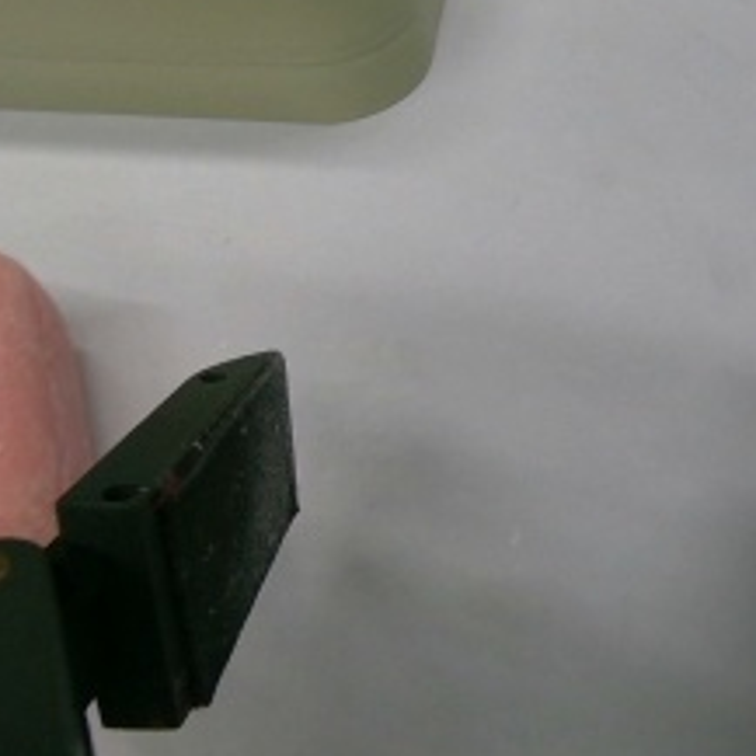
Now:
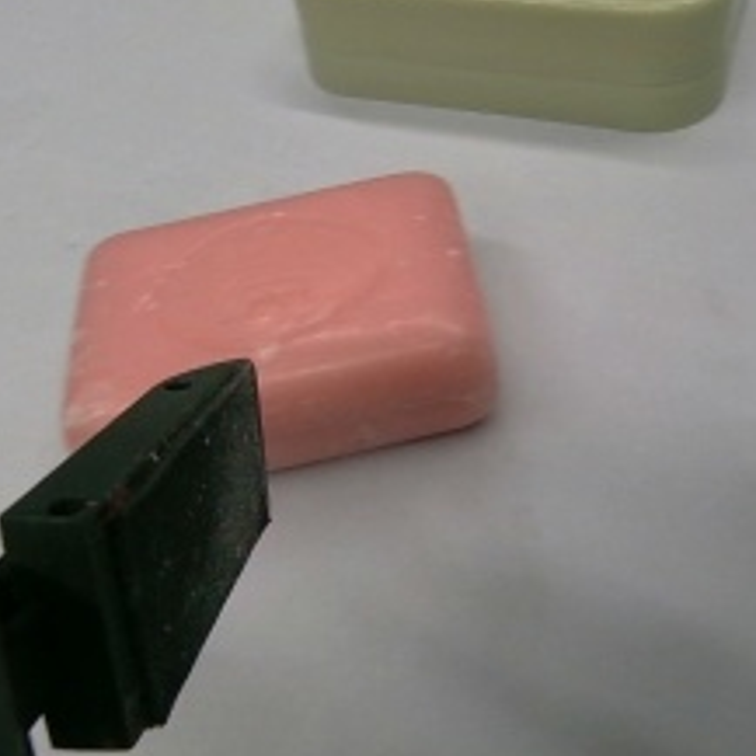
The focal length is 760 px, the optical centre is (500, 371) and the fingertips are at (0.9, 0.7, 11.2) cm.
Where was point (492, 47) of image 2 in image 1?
[111, 30]
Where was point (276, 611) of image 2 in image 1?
out of view
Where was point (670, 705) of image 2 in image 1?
out of view
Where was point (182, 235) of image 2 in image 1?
out of view
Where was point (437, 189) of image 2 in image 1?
out of view
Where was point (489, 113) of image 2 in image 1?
[136, 113]
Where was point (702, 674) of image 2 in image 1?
out of view
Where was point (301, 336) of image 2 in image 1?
out of view
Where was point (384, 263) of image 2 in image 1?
out of view
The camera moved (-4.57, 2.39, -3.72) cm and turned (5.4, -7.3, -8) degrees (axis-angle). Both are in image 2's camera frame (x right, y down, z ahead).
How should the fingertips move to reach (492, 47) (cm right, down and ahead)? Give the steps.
In image 1: (111, 30)
Lens distortion: small
Without the rotation = (111, 30) rotated by (-5.4, 7.3, 8) degrees = (279, 88)
Shift in x = 279 − 492 = -213 px
Pixels from centre = 279 − 500 = -221 px
Depth = (focal length × move right − pixels from centre × move ahead) ÷ shift = (760 × (-4.57) − (-221) × (-3.72)) ÷ (-213) = (-3473.2 − 822.12) ÷ (-213) = -4295.32 ÷ (-213) = 20.2 cm
Right of the camera = (x − centre x) × depth ÷ focal length = (492 − 500) × 20.2 ÷ 760 = -0.2 cm
Down from the camera = (y − centre y) × depth ÷ focal length = (47 − 371) × 20.2 ÷ 760 = -8.6 cm
Offset = (right, down, depth) − fingertips = (-0.2, -8.6, 20.2) − (0.9, 0.7, 11.2) = (-1.1, -9.3, 9.0) cm
Between the fingers? no
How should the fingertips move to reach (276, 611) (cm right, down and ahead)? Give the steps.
In image 1: out of view, so can't triangulate
Depth by eye ≈ 13.2 cm
Right of the camera = (x − centre x) × depth ÷ focal length = (276 − 500) × 13.2 ÷ 760 = -3.9 cm
Down from the camera = (y − centre y) × depth ÷ focal length = (611 − 371) × 13.2 ÷ 760 = 4.2 cm
Offset = (right, down, depth) − fingertips = (-3.9, 4.2, 13.2) − (0.9, 0.7, 11.2) = (-4.8, 3.5, 2.0) cm
Between the fingers? no
